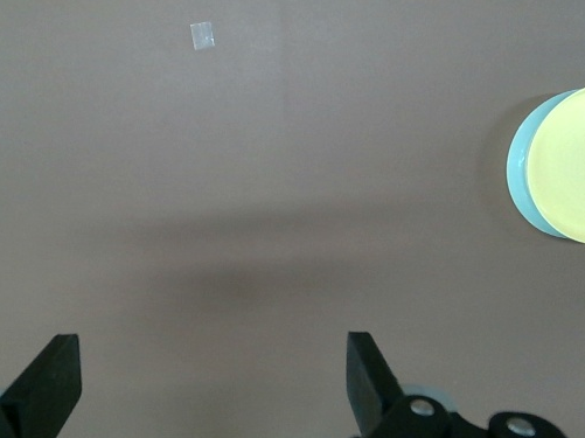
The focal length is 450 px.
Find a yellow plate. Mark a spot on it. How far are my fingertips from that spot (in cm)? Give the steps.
Where the fingertips would meet: pixel (213, 343), depth ~ 16.4 cm
Yellow plate: pixel (578, 161), depth ~ 50.9 cm
Forward = object depth - fingertip depth = 50.9 - 16.4 = 34.5 cm
Right of the fingertips ~ 39.3 cm
Down from the fingertips ~ -7.4 cm
Total distance = sqrt(forward**2 + right**2 + down**2) = sqrt(34.5**2 + 39.3**2 + (-7.4)**2) = 52.8 cm
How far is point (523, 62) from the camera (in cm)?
52.7
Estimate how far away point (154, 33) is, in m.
0.533
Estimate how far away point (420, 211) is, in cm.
55.2
